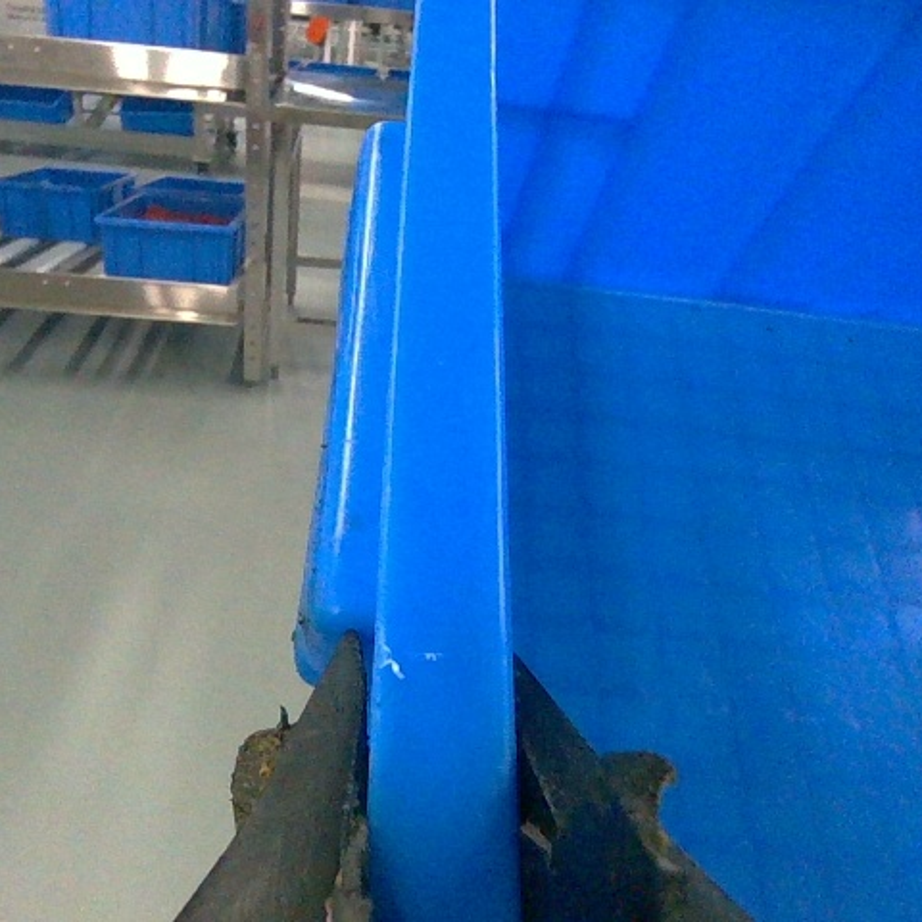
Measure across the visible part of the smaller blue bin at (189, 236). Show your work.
True span ≈ 33.2 cm
Endpoints: (99, 229), (243, 241)
Apparent span = √((243 − 99)² + (241 − 229)²) = 144 px
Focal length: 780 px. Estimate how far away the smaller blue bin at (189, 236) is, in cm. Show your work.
Depth = focal length × true span ÷ apparent span = 780 × 33.2 ÷ 144 = 179.8 cm
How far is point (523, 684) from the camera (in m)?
0.080
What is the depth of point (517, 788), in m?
0.078
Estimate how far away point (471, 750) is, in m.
0.076
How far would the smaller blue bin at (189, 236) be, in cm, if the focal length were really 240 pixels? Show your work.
Depth = focal length × true span ÷ apparent span = 240 × 33.2 ÷ 144 = 55.3 cm
